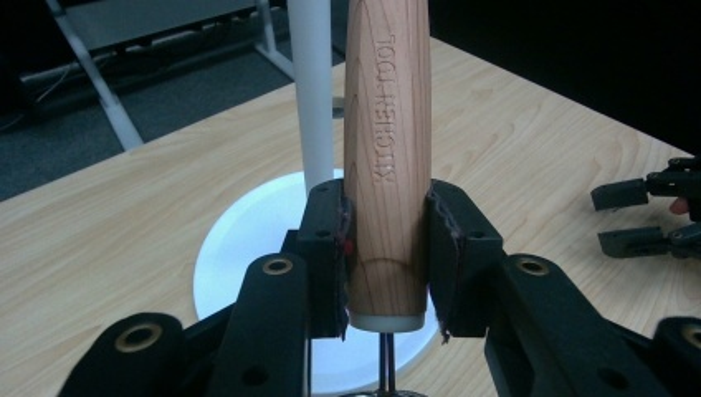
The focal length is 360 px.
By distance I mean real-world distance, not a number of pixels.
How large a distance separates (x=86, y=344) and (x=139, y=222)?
0.114 metres

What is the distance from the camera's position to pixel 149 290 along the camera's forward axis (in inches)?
11.39

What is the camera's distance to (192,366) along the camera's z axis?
2.50 inches

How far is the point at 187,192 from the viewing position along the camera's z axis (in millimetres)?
361

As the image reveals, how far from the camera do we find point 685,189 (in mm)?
286

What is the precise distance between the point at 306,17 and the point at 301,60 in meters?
0.021

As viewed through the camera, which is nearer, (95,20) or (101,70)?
(95,20)

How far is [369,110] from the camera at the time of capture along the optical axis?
9.6cm

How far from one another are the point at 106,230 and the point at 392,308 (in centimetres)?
33.4

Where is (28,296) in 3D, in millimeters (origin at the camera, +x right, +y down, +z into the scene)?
(-257, 78, 285)

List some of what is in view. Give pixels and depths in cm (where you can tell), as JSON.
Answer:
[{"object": "wooden handle", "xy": [389, 157], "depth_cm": 9.5}, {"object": "thin metal shaft", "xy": [384, 366]}]

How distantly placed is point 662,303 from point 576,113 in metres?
0.260

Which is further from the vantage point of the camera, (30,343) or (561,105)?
(561,105)

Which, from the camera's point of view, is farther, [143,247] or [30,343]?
[143,247]

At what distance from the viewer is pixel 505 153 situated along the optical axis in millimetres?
404

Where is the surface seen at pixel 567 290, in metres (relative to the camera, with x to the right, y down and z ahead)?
(0.039, 0.017, 0.065)

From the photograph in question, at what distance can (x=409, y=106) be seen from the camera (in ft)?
0.318

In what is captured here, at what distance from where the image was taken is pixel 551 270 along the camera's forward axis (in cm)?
7.0
